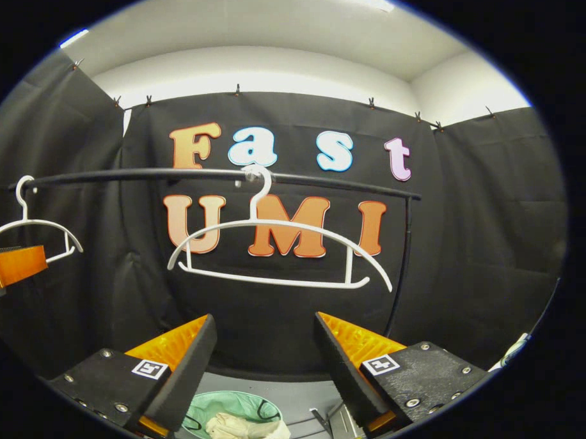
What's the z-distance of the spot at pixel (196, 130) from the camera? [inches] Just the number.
36.5
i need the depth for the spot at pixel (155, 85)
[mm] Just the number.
852
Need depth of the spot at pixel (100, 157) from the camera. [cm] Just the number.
62.3
